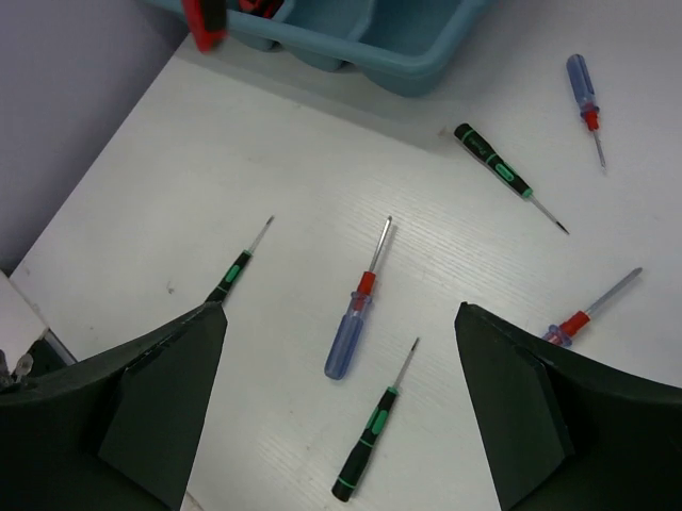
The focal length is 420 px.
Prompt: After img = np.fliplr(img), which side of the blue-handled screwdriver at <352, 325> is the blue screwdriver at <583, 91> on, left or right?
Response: left

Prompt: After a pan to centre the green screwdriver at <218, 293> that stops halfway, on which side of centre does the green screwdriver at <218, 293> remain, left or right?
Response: left

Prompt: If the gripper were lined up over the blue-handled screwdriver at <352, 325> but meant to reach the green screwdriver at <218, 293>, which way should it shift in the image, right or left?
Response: left

